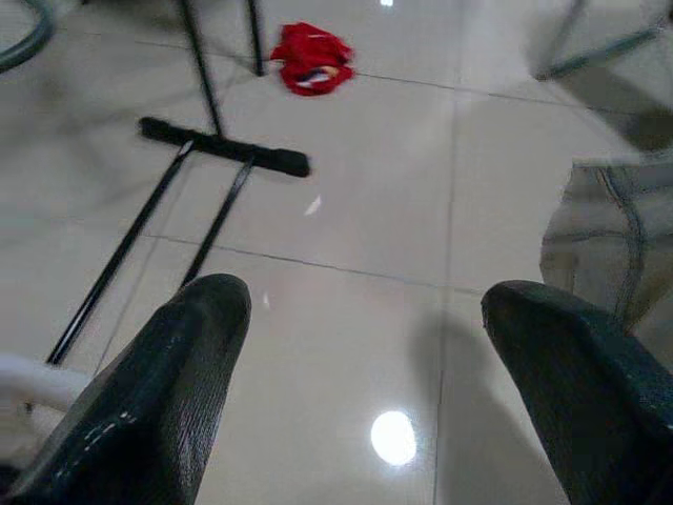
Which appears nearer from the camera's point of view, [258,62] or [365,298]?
[365,298]

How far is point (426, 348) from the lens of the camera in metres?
0.75

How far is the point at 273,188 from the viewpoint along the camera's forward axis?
903 millimetres

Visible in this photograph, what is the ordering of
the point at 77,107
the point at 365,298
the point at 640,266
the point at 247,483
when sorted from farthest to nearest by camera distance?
the point at 77,107
the point at 365,298
the point at 247,483
the point at 640,266

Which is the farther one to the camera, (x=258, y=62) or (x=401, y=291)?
(x=258, y=62)

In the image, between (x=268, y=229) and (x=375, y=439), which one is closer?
(x=375, y=439)

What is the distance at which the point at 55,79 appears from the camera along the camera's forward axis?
1029 mm

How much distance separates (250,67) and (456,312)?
783 mm

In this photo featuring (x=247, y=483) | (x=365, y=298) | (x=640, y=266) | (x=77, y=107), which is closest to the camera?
(x=640, y=266)

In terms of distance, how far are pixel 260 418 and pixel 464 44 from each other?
1055mm

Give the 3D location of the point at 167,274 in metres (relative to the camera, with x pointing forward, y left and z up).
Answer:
(0.805, 0.323, -0.039)

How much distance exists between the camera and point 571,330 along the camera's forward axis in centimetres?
7.1

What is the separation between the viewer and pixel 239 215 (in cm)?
87.0

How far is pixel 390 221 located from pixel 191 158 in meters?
0.46

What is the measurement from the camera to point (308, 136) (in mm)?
972

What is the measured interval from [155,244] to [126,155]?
9.42 inches

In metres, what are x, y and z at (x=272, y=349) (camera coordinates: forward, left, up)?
(0.745, 0.115, -0.168)

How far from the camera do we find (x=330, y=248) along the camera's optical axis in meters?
0.84

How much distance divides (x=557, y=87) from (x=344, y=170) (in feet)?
1.99

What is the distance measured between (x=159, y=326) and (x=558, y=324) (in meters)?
0.07

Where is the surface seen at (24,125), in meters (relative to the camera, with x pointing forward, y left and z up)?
(0.960, 0.712, 0.291)

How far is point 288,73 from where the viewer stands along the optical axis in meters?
1.03

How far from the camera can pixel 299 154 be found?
2.964 feet
